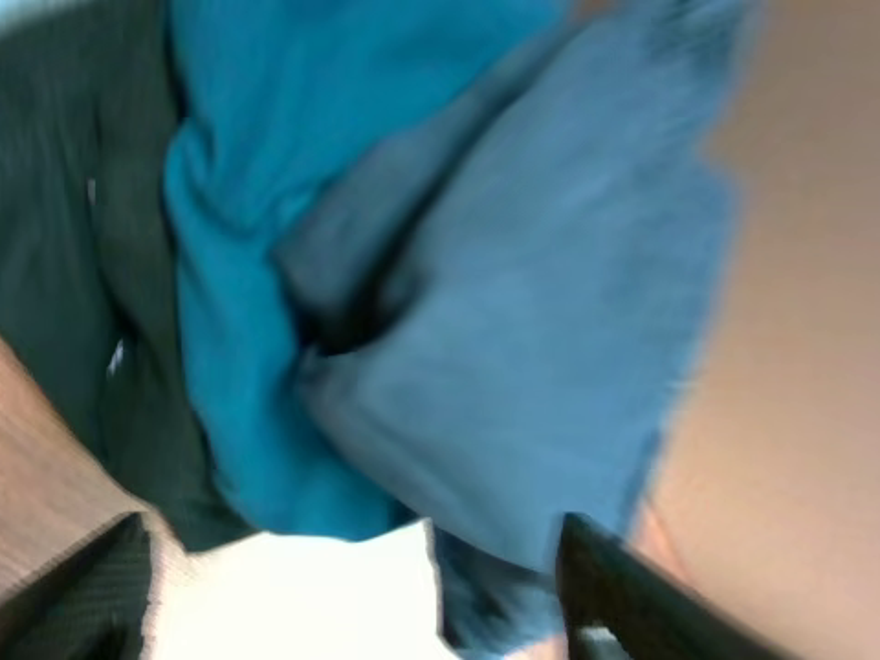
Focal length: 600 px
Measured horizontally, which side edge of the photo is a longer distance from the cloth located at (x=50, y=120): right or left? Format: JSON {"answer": "right"}
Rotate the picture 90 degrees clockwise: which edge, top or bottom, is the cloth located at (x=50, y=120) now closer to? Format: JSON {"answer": "top"}
